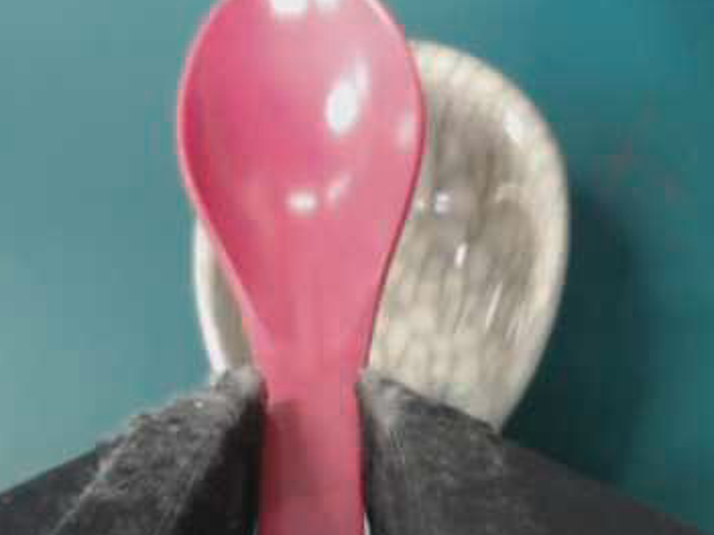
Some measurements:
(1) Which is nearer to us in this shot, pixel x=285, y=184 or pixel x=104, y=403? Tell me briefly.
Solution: Between pixel x=285, y=184 and pixel x=104, y=403, the one that comes first in depth is pixel x=285, y=184.
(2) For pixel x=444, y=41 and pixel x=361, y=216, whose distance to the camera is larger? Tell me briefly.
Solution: As for pixel x=444, y=41 and pixel x=361, y=216, the farther away is pixel x=444, y=41.
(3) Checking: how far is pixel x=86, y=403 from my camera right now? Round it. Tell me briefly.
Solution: From where the picture was taken, pixel x=86, y=403 is about 24 cm away.
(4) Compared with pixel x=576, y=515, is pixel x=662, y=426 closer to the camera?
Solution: no
